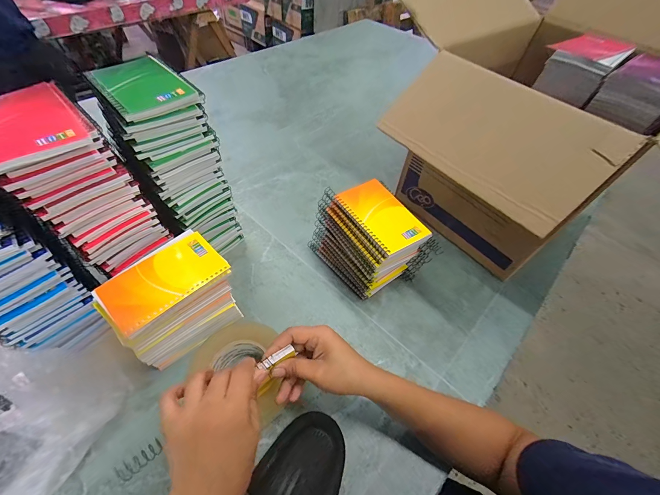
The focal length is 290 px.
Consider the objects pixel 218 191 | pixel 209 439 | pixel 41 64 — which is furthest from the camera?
pixel 41 64

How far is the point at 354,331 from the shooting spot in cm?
45.9

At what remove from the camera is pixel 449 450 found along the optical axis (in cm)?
33.7

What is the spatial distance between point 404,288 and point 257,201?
14.01 inches

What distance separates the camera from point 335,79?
101.2 cm

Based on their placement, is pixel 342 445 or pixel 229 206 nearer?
pixel 342 445

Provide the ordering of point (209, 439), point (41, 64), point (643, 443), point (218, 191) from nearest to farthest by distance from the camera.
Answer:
point (209, 439) → point (218, 191) → point (41, 64) → point (643, 443)

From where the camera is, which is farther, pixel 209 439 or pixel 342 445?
pixel 342 445

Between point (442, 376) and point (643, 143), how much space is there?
1.190ft

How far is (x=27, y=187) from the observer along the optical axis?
0.275 m

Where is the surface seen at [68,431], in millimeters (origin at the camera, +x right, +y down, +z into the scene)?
(-276, 194, 306)

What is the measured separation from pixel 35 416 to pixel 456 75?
2.101 feet

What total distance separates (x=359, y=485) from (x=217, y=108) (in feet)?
3.155

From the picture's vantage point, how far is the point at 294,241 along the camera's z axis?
0.567m

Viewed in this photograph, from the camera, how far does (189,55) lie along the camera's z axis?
2.099m

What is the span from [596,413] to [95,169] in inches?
76.01

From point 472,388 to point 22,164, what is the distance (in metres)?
0.584

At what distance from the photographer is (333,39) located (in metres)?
1.328

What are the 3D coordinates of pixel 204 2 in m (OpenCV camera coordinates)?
(-0.744, -1.458, 1.730)

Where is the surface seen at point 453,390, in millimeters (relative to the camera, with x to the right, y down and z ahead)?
(181, 209, 425)

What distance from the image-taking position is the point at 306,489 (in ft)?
1.075

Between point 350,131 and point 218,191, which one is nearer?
point 218,191

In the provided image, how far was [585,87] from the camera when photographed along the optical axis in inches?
16.96
